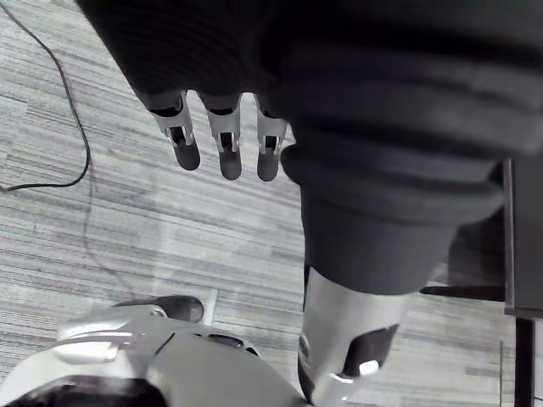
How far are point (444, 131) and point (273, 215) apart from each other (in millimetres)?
629

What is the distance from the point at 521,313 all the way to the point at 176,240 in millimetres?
744

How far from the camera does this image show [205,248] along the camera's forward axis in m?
0.602

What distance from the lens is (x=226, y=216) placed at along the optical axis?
0.633 m

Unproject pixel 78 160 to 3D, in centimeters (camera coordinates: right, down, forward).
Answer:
(-41.9, -10.4, 54.4)

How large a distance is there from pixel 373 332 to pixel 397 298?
1.2 cm

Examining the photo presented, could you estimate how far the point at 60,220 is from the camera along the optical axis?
1.697 ft

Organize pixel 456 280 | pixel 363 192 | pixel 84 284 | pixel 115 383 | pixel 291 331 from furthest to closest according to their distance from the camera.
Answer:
pixel 456 280 > pixel 291 331 > pixel 84 284 > pixel 115 383 > pixel 363 192

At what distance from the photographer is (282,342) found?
628mm

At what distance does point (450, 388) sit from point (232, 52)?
1.076m

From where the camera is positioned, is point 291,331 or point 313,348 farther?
point 291,331

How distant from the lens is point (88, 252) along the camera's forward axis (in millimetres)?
520

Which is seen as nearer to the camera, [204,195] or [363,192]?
[363,192]

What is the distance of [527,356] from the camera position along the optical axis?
2.763 feet

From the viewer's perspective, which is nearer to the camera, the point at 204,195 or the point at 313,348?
the point at 313,348

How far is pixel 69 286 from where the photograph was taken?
498 mm

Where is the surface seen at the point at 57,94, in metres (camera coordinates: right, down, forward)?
(-0.474, -0.249, 0.554)

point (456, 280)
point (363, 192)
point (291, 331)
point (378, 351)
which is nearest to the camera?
point (363, 192)

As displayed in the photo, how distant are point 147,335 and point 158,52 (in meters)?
0.182

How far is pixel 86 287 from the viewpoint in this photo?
0.507 metres

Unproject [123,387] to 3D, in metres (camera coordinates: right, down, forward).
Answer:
(-0.072, 0.083, 0.120)

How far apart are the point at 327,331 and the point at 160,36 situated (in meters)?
0.090

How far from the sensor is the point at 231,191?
2.126 ft
